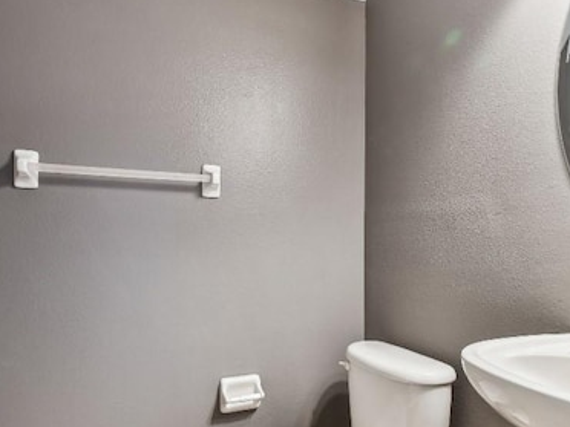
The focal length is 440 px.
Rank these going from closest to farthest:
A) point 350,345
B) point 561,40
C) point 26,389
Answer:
point 561,40
point 26,389
point 350,345

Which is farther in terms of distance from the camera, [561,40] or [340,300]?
[340,300]

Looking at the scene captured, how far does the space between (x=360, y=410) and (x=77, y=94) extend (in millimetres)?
1377

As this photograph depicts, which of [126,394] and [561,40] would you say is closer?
[561,40]

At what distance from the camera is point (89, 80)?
147cm

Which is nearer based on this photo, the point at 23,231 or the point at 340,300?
the point at 23,231

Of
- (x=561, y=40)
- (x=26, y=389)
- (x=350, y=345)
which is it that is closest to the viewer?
(x=561, y=40)

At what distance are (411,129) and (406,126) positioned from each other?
0.10 ft

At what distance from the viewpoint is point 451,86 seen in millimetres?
1452

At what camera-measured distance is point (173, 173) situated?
59.2 inches

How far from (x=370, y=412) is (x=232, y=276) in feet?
2.16

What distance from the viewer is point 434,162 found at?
1.49 m

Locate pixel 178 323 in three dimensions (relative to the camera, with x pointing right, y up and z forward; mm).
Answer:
(-371, -389, 1523)

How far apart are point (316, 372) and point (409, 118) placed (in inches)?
40.5

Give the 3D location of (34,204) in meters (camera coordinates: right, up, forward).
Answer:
(-0.78, 0.02, 1.38)

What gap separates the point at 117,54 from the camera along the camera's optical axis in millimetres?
1508

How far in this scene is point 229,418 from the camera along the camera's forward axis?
1569mm

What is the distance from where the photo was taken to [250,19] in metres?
1.70

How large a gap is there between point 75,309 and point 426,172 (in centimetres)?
125

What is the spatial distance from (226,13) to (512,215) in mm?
1197

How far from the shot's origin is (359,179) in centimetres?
184

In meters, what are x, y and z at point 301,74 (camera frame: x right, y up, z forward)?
(0.06, 0.54, 1.77)

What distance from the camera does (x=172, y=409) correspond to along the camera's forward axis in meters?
1.50
